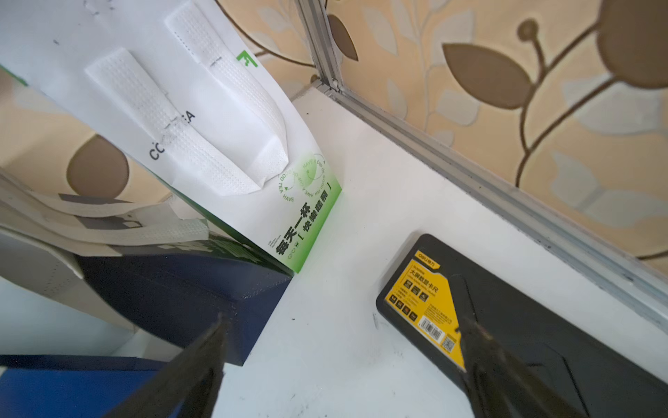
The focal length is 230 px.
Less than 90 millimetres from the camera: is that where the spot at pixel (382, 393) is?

No

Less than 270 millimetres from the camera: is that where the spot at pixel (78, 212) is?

Yes

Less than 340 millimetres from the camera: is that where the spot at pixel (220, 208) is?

Yes

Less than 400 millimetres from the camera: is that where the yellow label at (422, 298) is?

Yes

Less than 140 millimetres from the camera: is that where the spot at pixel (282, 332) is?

No

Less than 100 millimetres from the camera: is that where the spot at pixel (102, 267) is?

No

